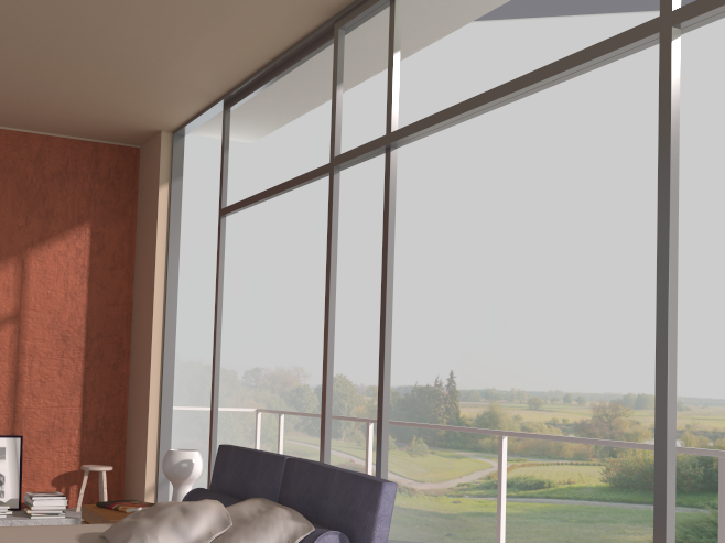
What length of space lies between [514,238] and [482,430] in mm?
19073

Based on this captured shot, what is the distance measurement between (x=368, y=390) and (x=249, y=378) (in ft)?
10.1

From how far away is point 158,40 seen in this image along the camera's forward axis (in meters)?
5.45

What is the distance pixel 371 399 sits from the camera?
23856 millimetres

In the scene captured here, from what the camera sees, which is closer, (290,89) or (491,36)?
(290,89)

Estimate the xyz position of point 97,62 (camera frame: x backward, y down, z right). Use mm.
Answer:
(-5832, -1251, -1586)

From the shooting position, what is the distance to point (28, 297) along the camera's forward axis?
7.32 m

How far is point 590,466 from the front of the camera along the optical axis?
22.7 meters

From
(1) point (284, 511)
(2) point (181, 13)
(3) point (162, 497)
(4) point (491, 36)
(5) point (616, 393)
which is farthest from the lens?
(4) point (491, 36)

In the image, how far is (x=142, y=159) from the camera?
7770mm

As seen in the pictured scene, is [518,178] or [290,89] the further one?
[518,178]

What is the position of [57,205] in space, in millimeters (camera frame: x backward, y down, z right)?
(-7490, -514, -2364)

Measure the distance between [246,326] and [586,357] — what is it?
27.4 feet

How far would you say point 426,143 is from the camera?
80.1 feet

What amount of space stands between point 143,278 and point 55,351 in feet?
2.90

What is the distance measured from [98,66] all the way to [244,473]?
2.79m

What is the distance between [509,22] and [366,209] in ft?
18.7

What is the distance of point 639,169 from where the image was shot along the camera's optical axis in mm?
23375

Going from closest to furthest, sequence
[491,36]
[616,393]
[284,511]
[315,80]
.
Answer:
[284,511]
[315,80]
[616,393]
[491,36]

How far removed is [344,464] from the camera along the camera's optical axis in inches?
937

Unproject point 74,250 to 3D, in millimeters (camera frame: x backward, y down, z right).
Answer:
(-7522, -165, -2248)

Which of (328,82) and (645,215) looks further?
(645,215)

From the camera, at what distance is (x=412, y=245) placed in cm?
2415
